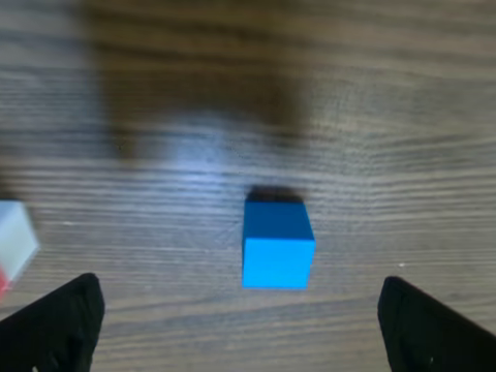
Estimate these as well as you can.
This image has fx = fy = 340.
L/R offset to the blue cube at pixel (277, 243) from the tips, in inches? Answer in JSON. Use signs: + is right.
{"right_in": 0.5}
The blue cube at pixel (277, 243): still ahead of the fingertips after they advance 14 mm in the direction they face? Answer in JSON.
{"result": true}
